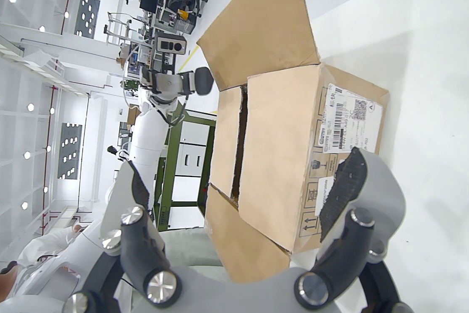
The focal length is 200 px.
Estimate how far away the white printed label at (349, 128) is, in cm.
25.7
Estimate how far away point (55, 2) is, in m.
4.665
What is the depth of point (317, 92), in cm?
22.4
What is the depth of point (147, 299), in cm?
5.3
